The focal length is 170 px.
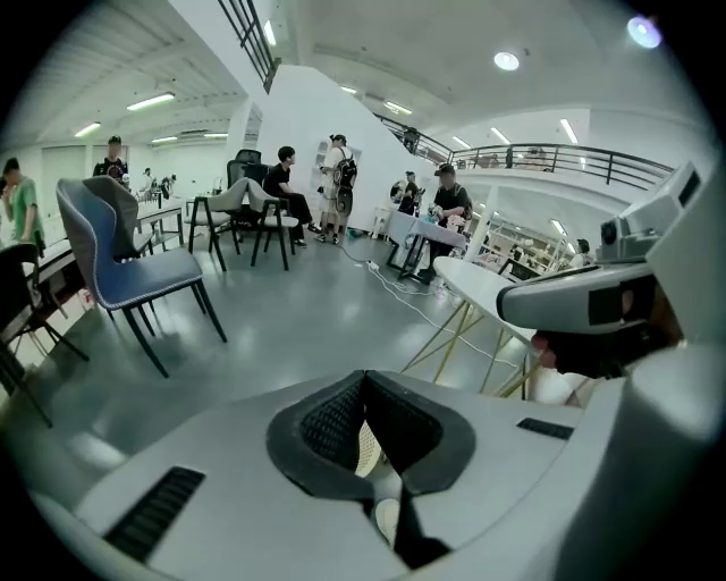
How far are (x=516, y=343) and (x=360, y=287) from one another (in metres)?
1.983

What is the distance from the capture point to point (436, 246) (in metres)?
2.217

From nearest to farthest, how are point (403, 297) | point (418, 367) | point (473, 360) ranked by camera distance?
point (418, 367), point (473, 360), point (403, 297)

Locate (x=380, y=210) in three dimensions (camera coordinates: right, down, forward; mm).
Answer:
(504, -1947, 4336)

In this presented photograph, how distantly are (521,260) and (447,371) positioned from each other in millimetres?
1870

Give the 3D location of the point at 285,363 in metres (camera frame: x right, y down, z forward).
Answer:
(-0.405, 0.426, 0.819)

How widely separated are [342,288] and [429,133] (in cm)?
1032.8

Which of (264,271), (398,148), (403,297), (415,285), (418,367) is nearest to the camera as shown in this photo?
(418,367)

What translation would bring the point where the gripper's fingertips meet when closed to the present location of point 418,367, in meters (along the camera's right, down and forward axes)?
(0.360, 0.492, 0.915)

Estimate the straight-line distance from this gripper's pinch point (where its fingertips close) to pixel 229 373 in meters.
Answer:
0.932

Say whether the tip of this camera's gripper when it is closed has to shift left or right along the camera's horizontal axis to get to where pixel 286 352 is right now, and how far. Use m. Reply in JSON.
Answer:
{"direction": "left", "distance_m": 0.432}

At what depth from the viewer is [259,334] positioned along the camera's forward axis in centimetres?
93.3

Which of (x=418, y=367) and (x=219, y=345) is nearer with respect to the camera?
(x=219, y=345)

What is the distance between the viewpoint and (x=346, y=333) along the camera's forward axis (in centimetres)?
115.7

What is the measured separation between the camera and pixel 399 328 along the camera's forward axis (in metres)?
1.350

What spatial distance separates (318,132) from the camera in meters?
3.152

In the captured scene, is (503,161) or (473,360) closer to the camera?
(473,360)

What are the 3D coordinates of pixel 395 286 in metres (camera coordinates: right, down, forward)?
(0.412, 0.034, 2.072)

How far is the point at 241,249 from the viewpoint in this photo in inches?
75.59

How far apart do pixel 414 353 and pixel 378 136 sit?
4.882m

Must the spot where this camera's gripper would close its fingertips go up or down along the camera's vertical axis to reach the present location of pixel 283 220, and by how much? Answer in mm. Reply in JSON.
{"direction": "up", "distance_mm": 711}

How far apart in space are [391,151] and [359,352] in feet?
16.128

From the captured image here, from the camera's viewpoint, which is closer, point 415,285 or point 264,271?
point 264,271

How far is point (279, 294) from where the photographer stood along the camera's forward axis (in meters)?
1.341

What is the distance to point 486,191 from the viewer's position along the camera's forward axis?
4785 mm

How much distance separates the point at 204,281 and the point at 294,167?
3507mm

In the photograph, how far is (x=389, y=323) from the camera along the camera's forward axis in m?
1.373
